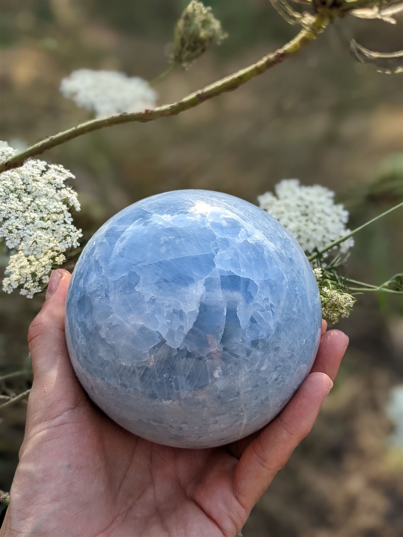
[request] I need the width of the polished stone sphere at pixel (192, 319). Tell me briefly.
[reply] 10.4cm
[request] Looking at this photo, what's the depth of the polished stone sphere at pixel (192, 319)? Tell me briefly.
[reply] Approximately 27.7cm.
